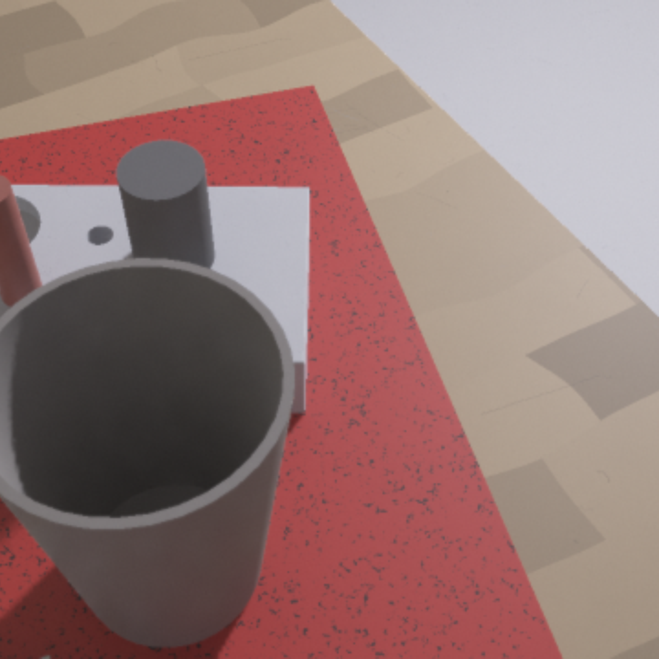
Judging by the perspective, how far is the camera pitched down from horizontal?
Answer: 51 deg
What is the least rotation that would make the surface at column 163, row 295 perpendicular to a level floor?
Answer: 7 deg
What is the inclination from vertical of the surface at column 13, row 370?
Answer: 8 deg
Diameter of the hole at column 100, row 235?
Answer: 11 mm
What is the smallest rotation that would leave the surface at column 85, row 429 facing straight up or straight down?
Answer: 83 deg
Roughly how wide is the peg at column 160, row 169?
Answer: 31 mm
